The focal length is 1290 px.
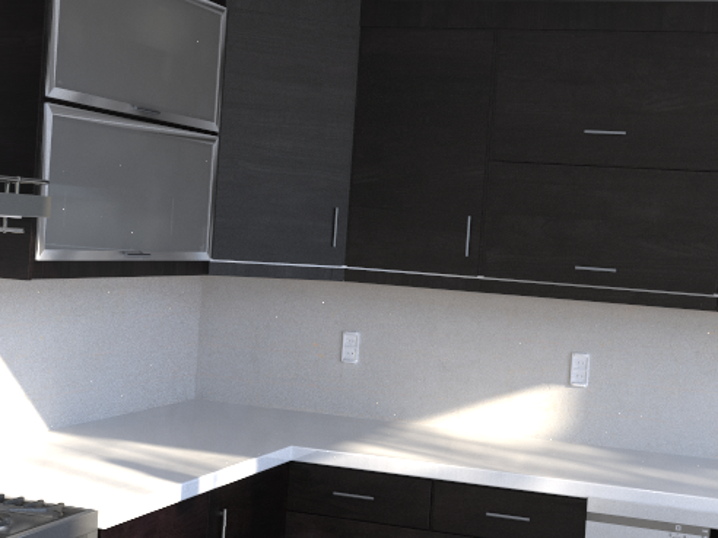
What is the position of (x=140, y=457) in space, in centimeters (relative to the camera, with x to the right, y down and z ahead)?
(-59, 51, 353)

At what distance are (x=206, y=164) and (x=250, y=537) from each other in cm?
111

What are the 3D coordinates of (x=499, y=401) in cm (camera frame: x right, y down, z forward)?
(47, 44, 432)

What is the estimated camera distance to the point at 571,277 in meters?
3.90

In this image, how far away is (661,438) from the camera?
4137 mm

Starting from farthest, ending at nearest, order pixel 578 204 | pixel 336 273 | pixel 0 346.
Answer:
pixel 336 273
pixel 578 204
pixel 0 346

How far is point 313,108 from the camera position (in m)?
4.08

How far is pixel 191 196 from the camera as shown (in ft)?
12.6

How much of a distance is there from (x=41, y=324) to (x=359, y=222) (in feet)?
3.38

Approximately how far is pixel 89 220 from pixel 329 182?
100 centimetres

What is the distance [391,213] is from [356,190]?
0.46ft

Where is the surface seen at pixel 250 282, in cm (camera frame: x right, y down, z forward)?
(-39, 5, 464)

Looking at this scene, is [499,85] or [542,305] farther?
[542,305]

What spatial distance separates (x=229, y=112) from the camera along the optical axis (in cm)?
397

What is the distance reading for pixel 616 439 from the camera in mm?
4186

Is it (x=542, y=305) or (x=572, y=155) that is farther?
(x=542, y=305)

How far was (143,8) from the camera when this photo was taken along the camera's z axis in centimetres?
349

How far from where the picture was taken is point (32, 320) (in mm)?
3746

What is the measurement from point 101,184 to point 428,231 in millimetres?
1126

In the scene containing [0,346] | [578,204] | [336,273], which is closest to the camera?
[0,346]

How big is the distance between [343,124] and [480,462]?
1162mm

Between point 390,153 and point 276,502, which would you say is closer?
point 276,502

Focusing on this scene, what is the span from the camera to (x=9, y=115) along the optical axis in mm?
3117
